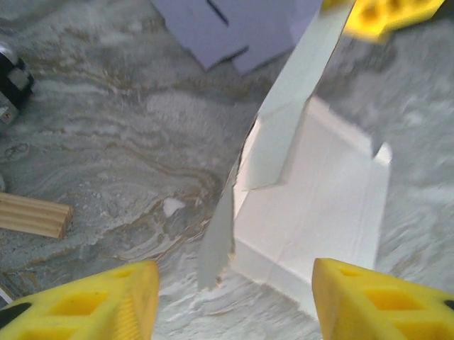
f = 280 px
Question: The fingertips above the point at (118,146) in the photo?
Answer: no

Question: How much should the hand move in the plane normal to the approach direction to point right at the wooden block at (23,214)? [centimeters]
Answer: 18.4cm left, 6.6cm down

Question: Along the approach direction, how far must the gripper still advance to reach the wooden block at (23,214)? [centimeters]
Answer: 12.9cm

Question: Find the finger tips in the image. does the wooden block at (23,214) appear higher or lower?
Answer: higher

